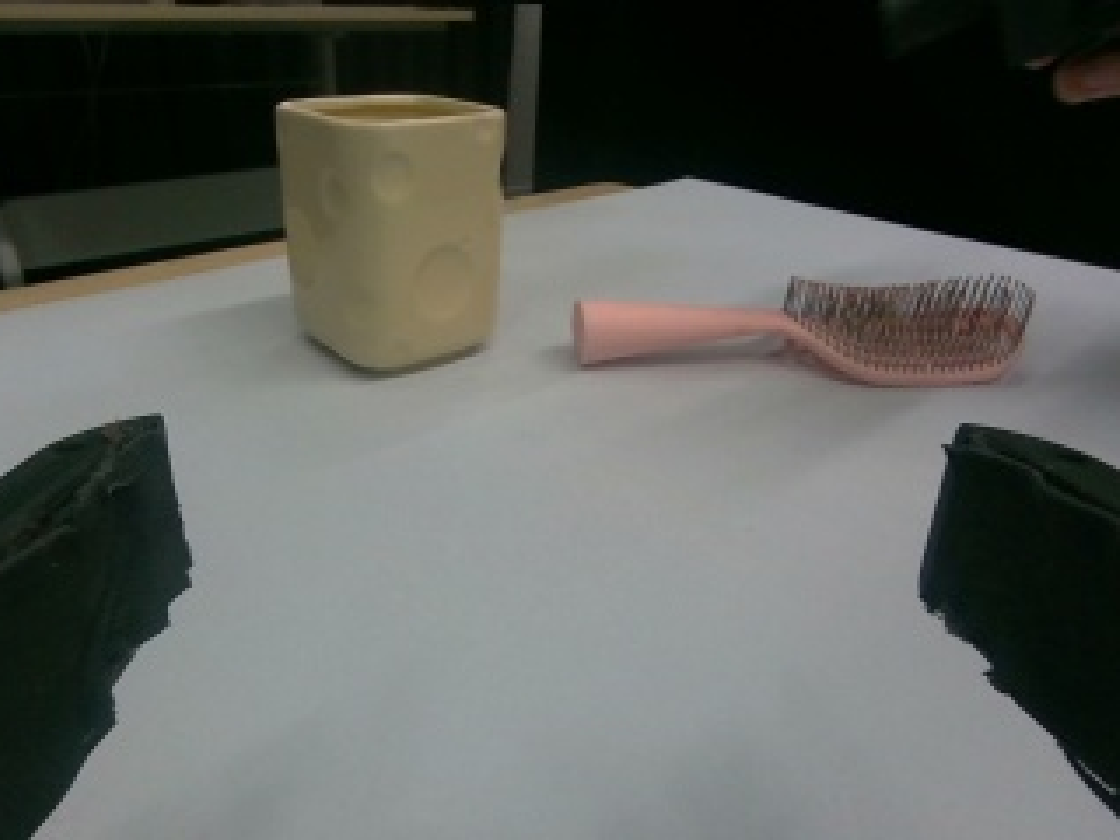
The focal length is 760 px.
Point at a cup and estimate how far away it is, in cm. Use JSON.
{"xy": [393, 225], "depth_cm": 30.8}
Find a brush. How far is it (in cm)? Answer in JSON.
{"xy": [820, 327], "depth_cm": 36.2}
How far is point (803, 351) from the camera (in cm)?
38.2
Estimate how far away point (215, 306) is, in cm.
41.4
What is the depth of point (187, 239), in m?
1.77
